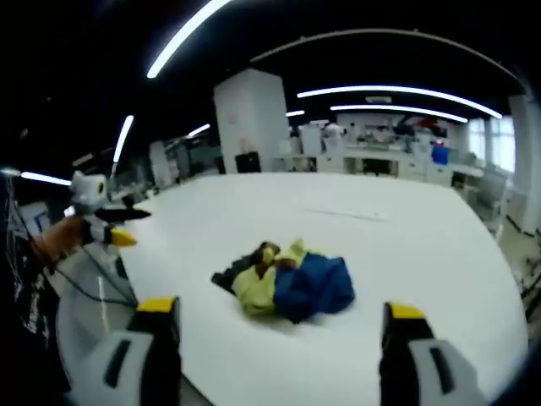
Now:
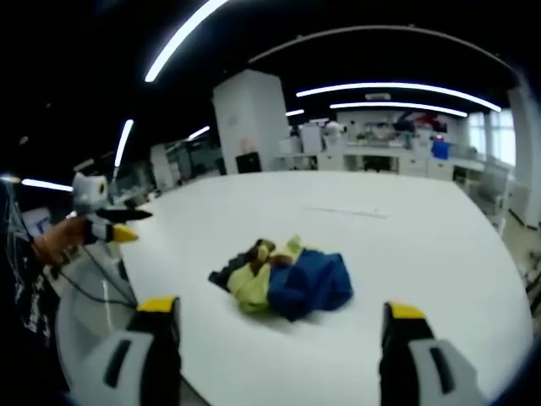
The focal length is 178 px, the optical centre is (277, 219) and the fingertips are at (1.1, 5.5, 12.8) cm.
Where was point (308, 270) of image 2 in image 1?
[312, 273]
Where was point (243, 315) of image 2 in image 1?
[246, 316]
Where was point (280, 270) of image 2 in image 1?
[285, 273]
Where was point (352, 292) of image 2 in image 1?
[355, 295]
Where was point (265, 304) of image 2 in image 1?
[270, 306]
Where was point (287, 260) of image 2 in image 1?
[292, 263]
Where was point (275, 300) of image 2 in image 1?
[281, 303]
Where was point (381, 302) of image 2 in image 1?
[382, 302]
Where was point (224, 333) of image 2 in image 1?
[228, 335]
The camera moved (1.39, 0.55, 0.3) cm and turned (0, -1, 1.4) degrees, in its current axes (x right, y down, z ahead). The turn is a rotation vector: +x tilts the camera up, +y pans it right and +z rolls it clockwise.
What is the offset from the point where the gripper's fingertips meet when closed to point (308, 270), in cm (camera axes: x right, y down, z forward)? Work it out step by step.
Match in image 1: (312, 273)
Lens distortion: small
With the camera's turn undone = (312, 273) rotated by (0, 1, -1.4) degrees = (317, 272)
Parallax in x = 317 - 308 = 9 px, too small to triangulate
Depth by eye: about 26.0 cm
Right of the camera: about 4.6 cm
Down from the camera: about 7.7 cm
Offset = (right, down, depth) - fingertips = (4.6, 7.7, 26.0) - (1.1, 5.5, 12.8) = (3.5, 2.2, 13.2) cm
Between the fingers? no
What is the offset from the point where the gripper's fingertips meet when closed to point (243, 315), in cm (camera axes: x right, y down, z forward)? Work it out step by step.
Match in image 1: (246, 316)
Lens distortion: too large to triangulate
Depth by eye: about 25.2 cm
Right of the camera: about -5.6 cm
Down from the camera: about 15.4 cm
Offset = (right, down, depth) - fingertips = (-5.6, 15.4, 25.2) - (1.1, 5.5, 12.8) = (-6.7, 9.9, 12.4) cm
Between the fingers? no
